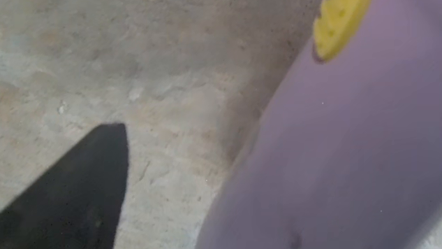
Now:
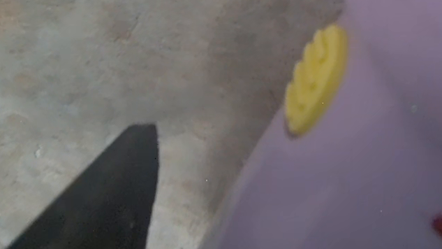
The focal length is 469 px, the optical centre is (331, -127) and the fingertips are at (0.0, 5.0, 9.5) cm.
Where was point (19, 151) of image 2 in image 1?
[42, 108]
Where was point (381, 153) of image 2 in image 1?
[407, 61]
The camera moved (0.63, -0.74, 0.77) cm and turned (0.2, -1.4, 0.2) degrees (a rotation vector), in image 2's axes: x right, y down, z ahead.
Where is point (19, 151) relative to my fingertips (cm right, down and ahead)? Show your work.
In image 1: (42, 108)
Lens distortion: small
Without the rotation = (42, 108) rotated by (-0.2, 1.4, -0.2) degrees = (58, 108)
Shift in y = 108 - 151 = -43 px
Pixels from centre = 108 - (-127) = 235 px
Depth = (focal length * move down - pixels from centre * move ahead) / shift = (469 * (-0.74) - 235 * 0.77) / (-43) = (-347.06 - 180.95) / (-43) = -528.01 / (-43) = 12.3 cm
Right of the camera ~ -8.2 cm
Down from the camera ~ 6.8 cm
From the fingertips = (right, down, depth) - fingertips = (-8.2, 6.8, 12.3) - (0.0, 5.0, 9.5) = (-8.2, 1.8, 2.8) cm
Between the fingers? no
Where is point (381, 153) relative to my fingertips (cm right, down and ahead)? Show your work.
In image 1: (407, 61)
Lens distortion: small
Without the rotation = (407, 61) rotated by (-0.2, 1.4, -0.2) degrees = (420, 63)
Shift in y = 63 - 153 = -90 px
Pixels from centre = 63 - (-127) = 190 px
Depth = (focal length * move down - pixels from centre * move ahead) / shift = (469 * (-0.74) - 190 * 0.77) / (-90) = (-347.06 - 146.3) / (-90) = -493.36 / (-90) = 5.5 cm
Right of the camera ~ 0.6 cm
Down from the camera ~ 3.0 cm
From the fingertips = (right, down, depth) - fingertips = (0.6, 3.0, 5.5) - (0.0, 5.0, 9.5) = (0.6, -2.0, -4.0) cm
Between the fingers? no
